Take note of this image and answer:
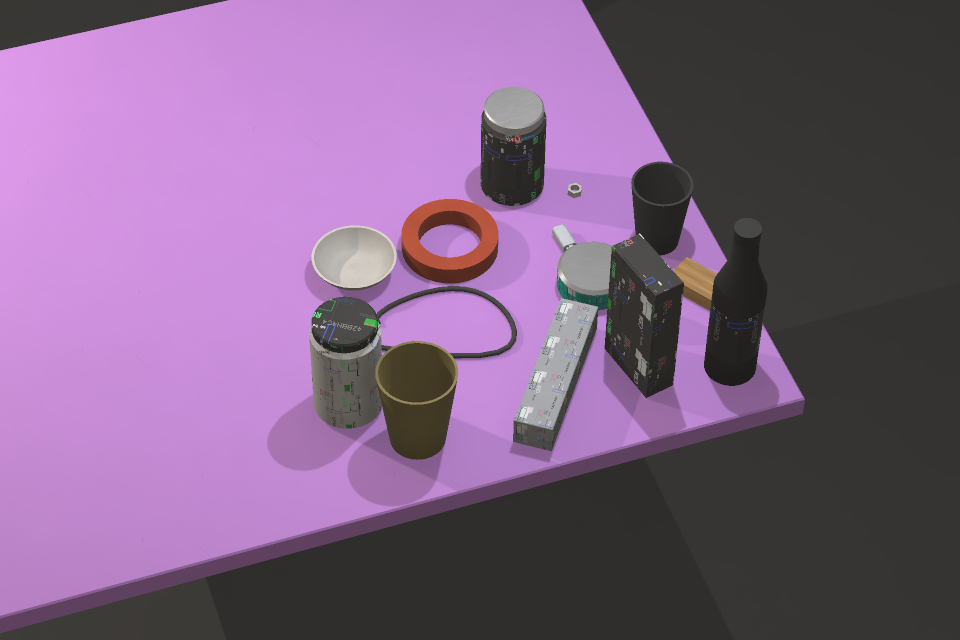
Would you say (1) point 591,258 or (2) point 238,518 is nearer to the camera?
(2) point 238,518

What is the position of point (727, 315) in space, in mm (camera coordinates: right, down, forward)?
(274, -5, 2738)

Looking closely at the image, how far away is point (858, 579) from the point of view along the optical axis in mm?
3615

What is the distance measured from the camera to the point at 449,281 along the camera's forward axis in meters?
2.92

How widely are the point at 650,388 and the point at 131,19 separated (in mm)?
1892

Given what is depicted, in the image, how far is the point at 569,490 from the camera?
3717mm

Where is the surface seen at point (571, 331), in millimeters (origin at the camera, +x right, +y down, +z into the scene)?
(104, 13, 2824)

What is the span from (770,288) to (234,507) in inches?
59.13

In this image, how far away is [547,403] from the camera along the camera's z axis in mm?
2754

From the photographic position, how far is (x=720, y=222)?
4084 millimetres

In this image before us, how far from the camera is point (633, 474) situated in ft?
12.27

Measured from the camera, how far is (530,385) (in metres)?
2.77

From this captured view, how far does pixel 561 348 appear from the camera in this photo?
2807mm

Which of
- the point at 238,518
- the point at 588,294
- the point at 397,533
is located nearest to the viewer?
the point at 238,518

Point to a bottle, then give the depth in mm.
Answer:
(737, 310), 2727 mm

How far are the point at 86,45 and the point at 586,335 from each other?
817mm

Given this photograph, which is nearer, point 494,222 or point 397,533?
point 494,222

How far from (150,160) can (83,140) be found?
0.09 meters

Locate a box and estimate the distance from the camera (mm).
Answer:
(555,374), 2782 mm
